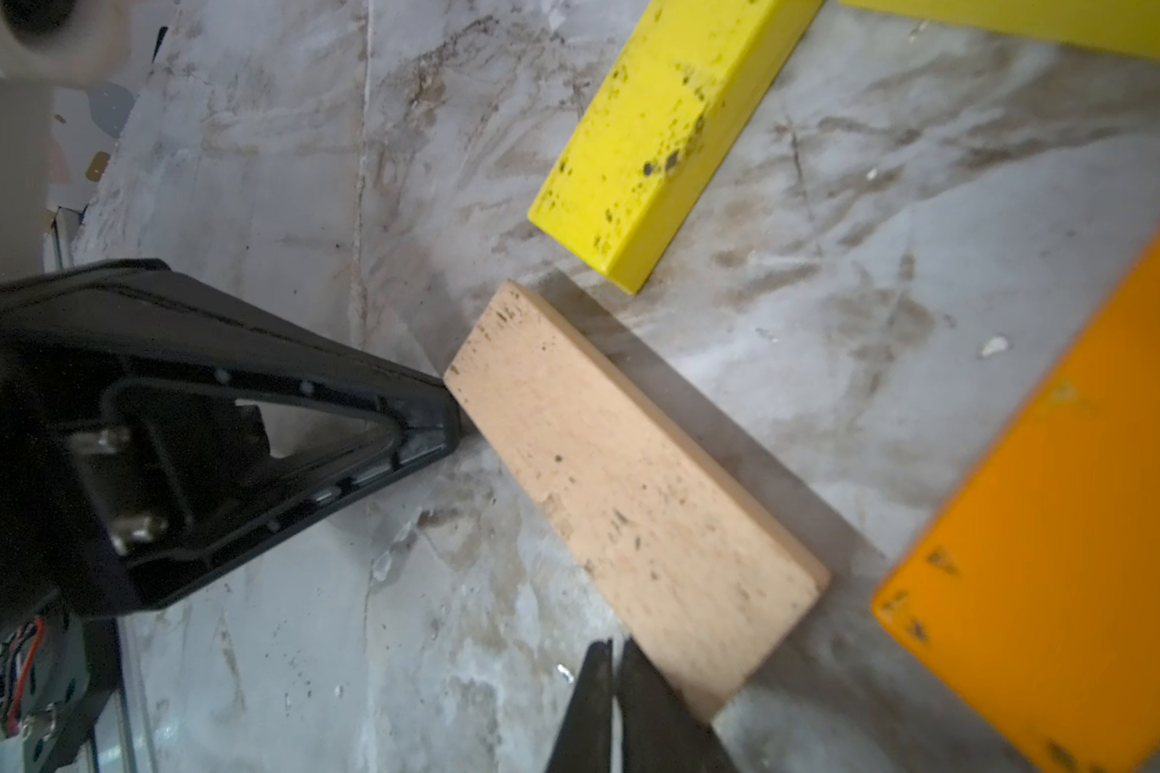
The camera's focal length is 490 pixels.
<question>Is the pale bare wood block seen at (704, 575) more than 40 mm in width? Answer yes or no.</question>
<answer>No</answer>
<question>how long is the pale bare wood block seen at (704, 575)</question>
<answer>About 87 mm</answer>
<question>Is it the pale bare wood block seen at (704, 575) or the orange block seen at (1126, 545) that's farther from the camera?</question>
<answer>The pale bare wood block</answer>
